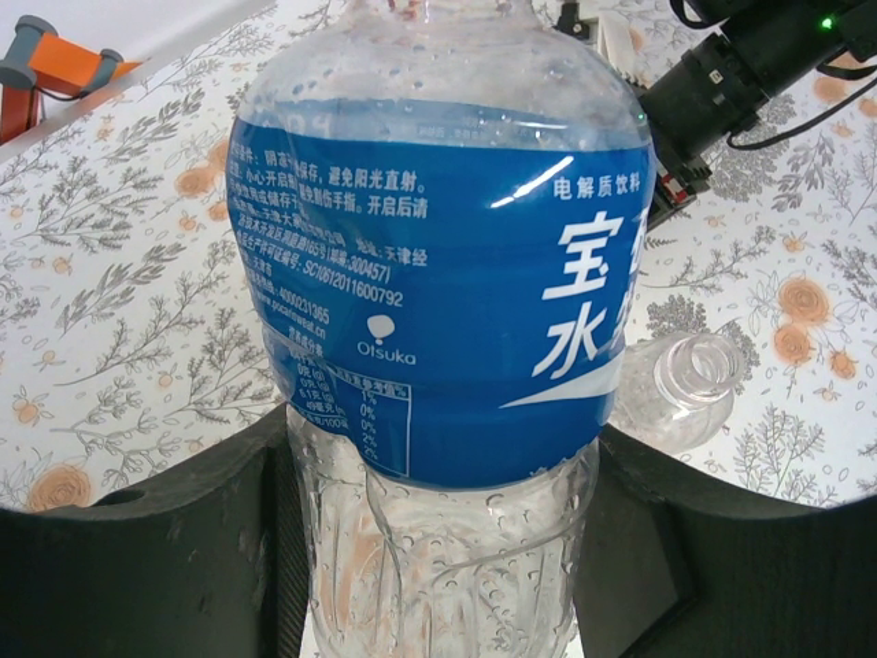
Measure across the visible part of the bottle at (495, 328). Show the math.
Physical size ~ 5.2 cm
Edge pixels: (265, 328), (622, 328)
Apparent size = 622 - 265 = 357 px
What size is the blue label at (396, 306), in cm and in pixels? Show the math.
Physical size ~ 5.4 cm
Edge pixels: (253, 297), (624, 321)
Apparent size = sqrt((624 - 253)**2 + (321 - 297)**2) = 372 px
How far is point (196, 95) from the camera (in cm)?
48.5
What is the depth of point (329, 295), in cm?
6.8
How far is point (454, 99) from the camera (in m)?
0.060
